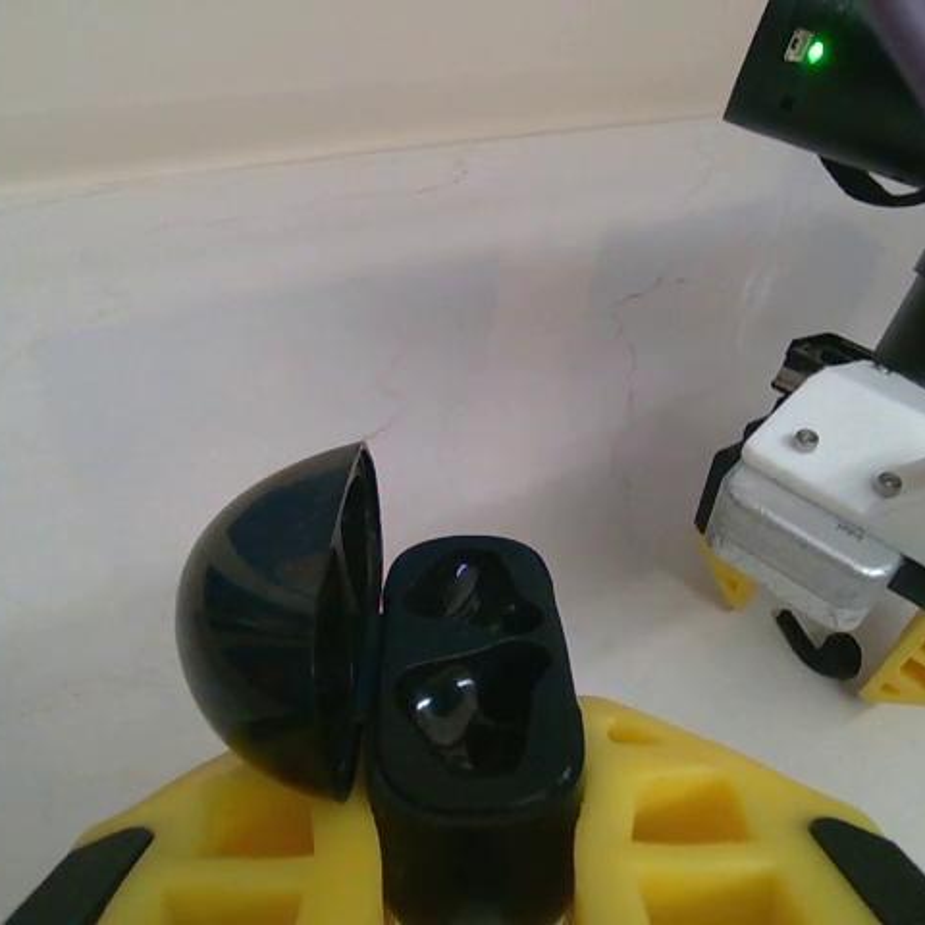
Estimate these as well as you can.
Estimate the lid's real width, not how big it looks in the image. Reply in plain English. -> The breadth of the lid is about 2.3 centimetres.
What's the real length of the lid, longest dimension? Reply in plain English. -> The estimated length of the lid is 3.3 centimetres.
